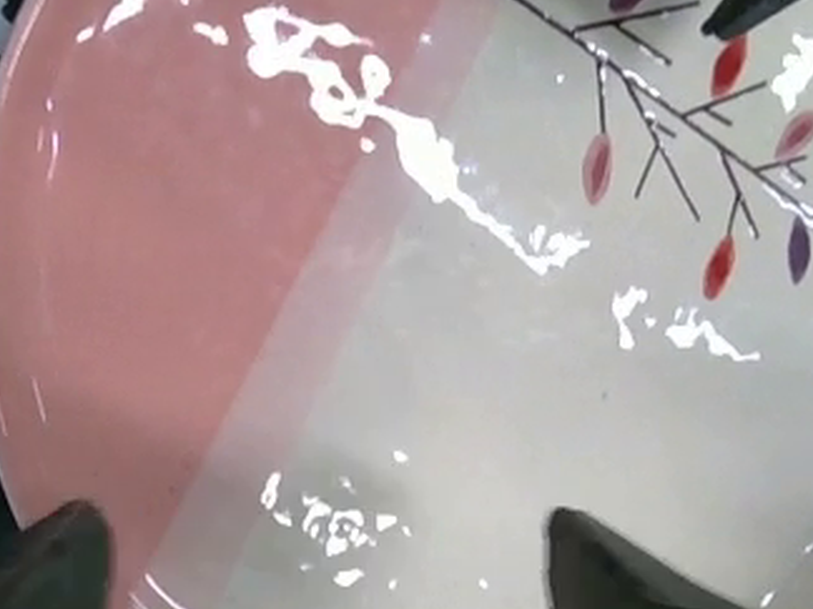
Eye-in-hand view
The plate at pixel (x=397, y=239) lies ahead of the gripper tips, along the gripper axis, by 5.6 cm.
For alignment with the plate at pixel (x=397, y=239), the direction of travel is right.
